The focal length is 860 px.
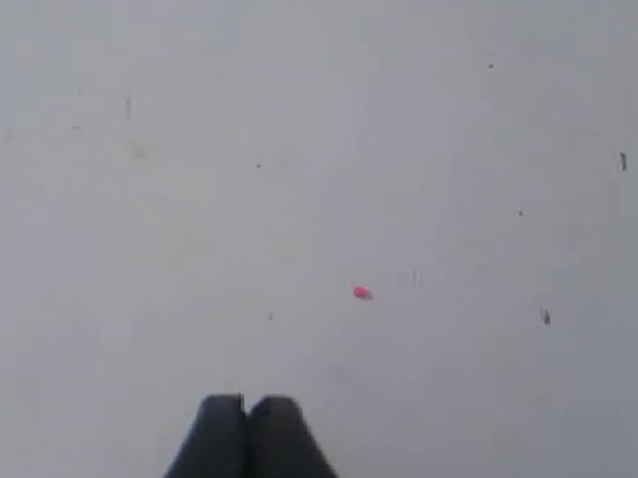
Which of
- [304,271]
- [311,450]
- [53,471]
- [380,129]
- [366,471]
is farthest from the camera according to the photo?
[380,129]

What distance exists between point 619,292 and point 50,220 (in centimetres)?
17.2

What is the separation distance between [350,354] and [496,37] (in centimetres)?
14.9

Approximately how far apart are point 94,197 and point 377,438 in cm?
10.1

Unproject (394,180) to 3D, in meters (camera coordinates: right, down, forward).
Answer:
(0.024, -0.019, 0.275)

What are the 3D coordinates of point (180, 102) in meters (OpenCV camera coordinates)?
(-0.043, -0.043, 0.267)

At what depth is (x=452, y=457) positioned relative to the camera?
9.02 inches

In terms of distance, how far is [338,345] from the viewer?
23.7 cm

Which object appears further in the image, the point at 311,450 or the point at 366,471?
the point at 366,471

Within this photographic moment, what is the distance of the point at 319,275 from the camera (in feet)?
0.811

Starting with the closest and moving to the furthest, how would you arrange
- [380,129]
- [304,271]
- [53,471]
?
[53,471] < [304,271] < [380,129]

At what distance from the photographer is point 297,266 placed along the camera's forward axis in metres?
0.247

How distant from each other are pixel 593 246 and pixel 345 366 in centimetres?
9.8

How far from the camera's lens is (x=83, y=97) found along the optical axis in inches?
10.10

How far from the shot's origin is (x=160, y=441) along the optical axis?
8.20 inches

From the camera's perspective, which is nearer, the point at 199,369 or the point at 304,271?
the point at 199,369

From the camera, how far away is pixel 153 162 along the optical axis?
9.91 inches

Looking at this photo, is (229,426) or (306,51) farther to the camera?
(306,51)

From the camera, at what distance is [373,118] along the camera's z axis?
0.286m

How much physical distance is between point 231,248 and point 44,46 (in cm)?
8.9

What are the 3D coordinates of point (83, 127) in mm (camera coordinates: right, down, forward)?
(-70, -33, 251)

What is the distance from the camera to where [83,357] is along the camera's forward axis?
214mm

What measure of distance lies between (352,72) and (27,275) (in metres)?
0.132
